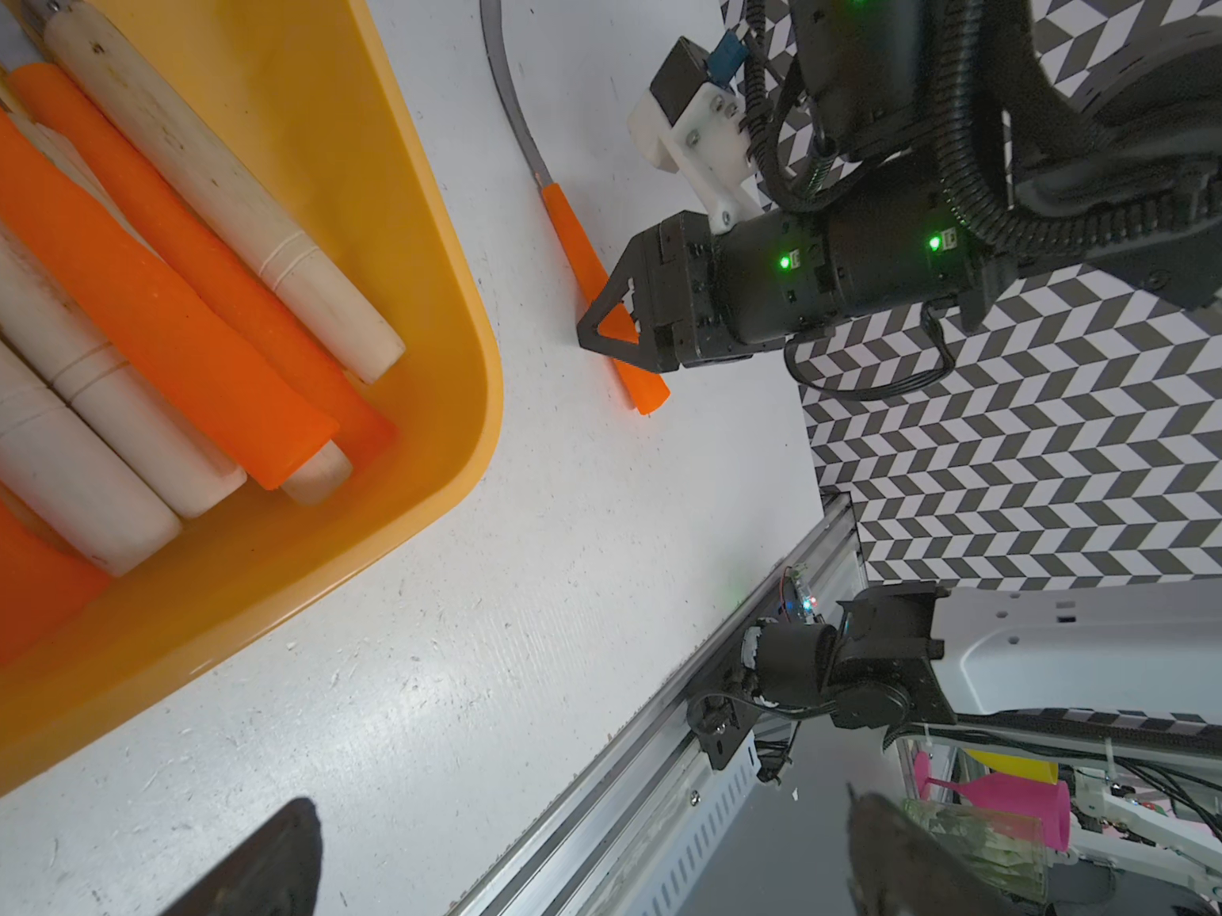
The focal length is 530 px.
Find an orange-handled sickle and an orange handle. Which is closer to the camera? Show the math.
Orange-handled sickle: at (172, 229), depth ≈ 17.3 cm
Orange handle: at (156, 318), depth ≈ 15.0 cm
Comparison: 15.0 < 17.3
Answer: orange handle
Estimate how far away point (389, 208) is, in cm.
18.7
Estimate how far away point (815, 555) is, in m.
0.57
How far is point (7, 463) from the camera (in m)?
0.14
